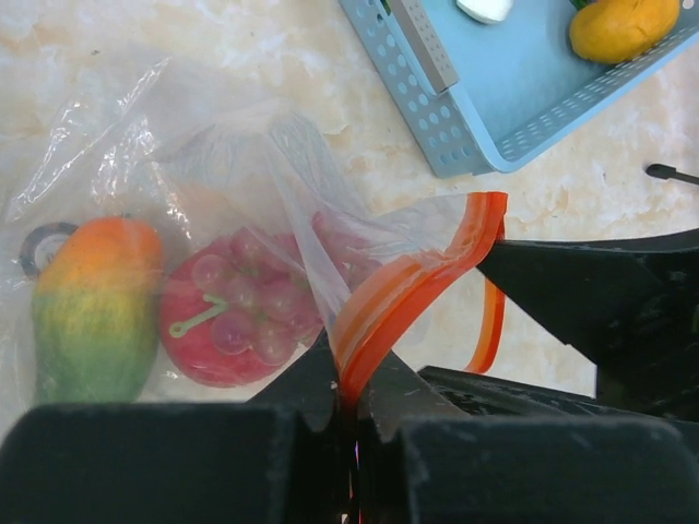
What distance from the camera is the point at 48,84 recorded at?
276 mm

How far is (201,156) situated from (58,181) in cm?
8.3

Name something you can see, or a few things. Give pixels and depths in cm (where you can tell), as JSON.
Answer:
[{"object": "orange-red zipper", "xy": [423, 268]}, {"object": "clear zip-top bag", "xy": [210, 186]}, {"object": "green-and-orange mango", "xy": [95, 311], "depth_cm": 25.9}]

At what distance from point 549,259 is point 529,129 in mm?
209

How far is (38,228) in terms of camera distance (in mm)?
272

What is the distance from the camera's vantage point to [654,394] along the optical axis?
17.2cm

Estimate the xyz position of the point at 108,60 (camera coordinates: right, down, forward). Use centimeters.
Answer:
(-14.8, -12.4, 28.8)

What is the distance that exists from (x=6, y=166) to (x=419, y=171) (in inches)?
10.60

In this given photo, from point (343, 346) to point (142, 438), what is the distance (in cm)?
7.7

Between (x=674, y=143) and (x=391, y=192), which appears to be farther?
(x=674, y=143)

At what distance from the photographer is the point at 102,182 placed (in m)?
0.285

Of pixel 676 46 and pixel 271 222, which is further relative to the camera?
pixel 676 46

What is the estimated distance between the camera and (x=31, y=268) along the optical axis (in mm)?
269

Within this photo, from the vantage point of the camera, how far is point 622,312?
0.195 meters

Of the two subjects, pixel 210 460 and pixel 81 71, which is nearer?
pixel 210 460

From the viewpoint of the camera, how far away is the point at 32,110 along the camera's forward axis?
0.273 m

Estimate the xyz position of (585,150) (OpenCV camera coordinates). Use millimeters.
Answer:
(217, -103, 429)

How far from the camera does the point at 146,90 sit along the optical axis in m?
0.295
